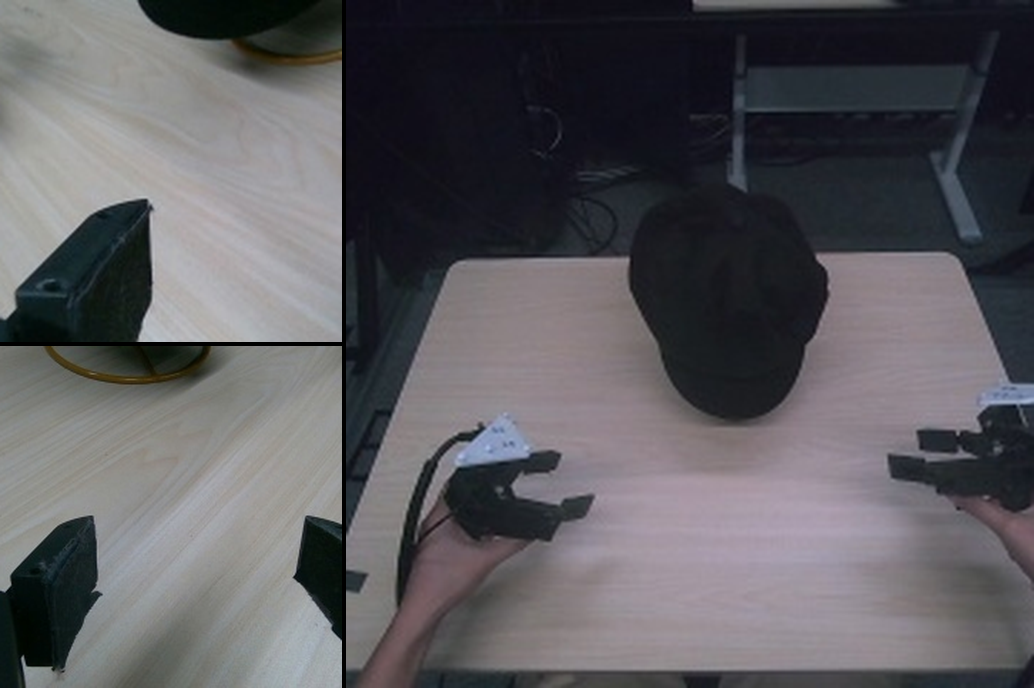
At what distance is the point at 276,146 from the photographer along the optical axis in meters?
0.248

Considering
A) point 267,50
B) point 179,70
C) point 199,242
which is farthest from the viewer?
point 179,70

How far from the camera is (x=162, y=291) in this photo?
0.756 ft

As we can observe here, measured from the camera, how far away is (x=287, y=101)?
264 mm

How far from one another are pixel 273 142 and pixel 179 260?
0.255 ft

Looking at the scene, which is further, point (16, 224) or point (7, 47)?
point (7, 47)

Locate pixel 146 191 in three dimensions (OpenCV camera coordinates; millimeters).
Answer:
(-13, 11, 279)

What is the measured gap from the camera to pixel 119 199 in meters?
0.286

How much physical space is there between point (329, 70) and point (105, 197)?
0.481ft

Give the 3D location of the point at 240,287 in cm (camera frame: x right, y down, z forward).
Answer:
(3.0, 5.1, 20.9)

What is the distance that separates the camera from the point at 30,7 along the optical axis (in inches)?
21.29

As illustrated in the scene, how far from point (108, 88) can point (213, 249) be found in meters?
0.178

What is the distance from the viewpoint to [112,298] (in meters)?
0.081

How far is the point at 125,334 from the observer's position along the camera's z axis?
0.087m

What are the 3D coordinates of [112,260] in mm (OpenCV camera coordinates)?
(-9, 15, 81)

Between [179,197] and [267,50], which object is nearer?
[179,197]

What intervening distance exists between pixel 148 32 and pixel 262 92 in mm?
142

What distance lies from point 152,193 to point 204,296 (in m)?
0.077

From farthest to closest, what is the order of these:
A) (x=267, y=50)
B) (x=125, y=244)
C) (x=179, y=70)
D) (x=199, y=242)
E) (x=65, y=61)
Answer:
(x=65, y=61) > (x=179, y=70) > (x=267, y=50) > (x=199, y=242) > (x=125, y=244)

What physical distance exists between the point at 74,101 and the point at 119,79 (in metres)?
0.038

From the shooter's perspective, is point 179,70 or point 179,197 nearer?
point 179,197

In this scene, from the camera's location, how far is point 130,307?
0.089 metres

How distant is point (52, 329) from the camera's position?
6.9cm
